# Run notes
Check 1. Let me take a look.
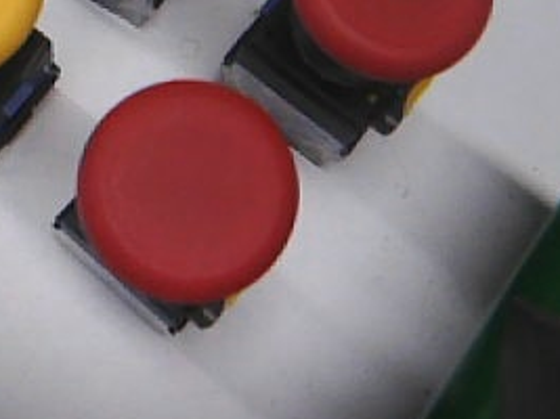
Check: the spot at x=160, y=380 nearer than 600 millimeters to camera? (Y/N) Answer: Y
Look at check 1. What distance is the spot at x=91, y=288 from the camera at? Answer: 241 millimeters
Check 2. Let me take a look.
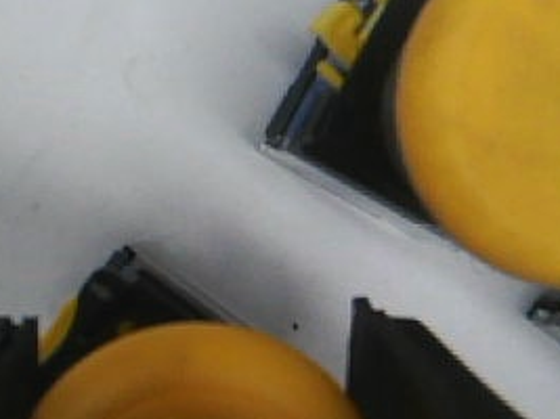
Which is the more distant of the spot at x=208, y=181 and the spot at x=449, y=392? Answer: the spot at x=208, y=181
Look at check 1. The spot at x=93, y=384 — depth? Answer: 237 millimeters
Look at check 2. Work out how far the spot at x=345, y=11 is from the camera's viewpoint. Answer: 142 millimeters
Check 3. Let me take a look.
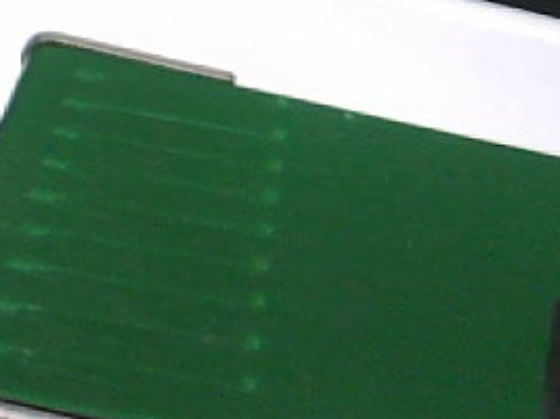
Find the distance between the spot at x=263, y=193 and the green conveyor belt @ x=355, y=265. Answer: 40 millimeters
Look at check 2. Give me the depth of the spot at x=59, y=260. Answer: 171 millimeters
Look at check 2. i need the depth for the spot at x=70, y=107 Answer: 170 millimeters
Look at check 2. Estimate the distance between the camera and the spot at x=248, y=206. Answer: 178 millimeters
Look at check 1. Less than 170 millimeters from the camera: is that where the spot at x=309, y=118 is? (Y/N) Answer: N
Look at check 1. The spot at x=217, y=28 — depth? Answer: 259 millimeters
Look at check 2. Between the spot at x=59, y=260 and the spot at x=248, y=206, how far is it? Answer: 34 millimeters
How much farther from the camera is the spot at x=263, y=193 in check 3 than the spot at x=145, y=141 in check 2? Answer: 182 millimeters
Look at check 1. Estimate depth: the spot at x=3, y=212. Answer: 239 millimeters
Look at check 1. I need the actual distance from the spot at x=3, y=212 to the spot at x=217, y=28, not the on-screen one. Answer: 71 millimeters
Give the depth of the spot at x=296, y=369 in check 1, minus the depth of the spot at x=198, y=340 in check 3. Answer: -62 millimeters
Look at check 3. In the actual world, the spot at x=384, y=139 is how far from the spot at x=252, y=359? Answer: 112 millimeters
